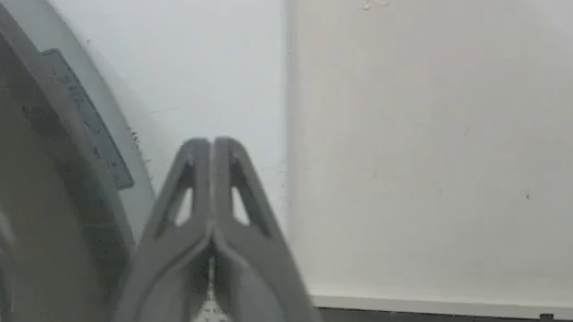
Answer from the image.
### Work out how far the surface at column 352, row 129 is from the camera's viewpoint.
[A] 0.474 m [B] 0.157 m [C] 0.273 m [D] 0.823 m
D

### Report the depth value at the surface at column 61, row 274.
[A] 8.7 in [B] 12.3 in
A

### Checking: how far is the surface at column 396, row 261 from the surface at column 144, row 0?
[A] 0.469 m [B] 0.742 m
B

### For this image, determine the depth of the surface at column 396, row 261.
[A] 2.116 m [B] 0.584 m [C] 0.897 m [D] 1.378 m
C

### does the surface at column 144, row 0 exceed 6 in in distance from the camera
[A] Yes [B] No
A

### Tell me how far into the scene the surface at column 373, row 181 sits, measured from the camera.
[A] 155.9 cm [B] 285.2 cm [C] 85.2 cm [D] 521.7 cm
C

